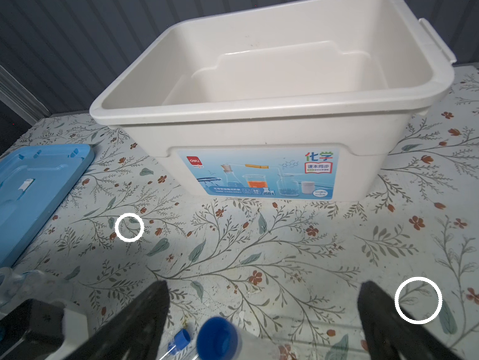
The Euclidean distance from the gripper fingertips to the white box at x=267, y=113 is 117 millimetres.
